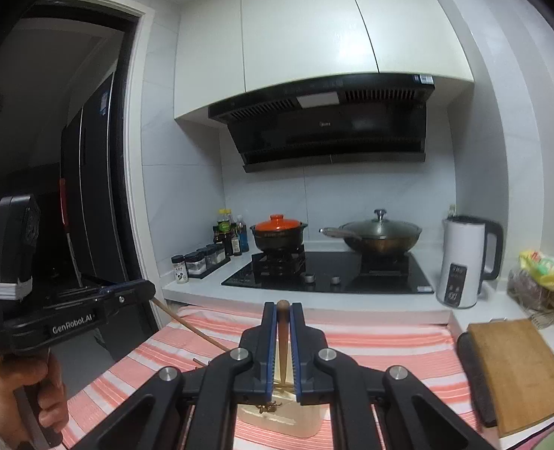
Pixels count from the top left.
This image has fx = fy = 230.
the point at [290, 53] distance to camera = 27.8 in
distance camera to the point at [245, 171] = 47.0 in
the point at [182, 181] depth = 39.8 in
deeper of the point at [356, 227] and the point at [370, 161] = the point at [370, 161]
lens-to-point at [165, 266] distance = 35.0 in
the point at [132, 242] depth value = 30.5 in
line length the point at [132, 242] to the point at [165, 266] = 7.3 in
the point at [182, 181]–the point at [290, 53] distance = 28.9 in
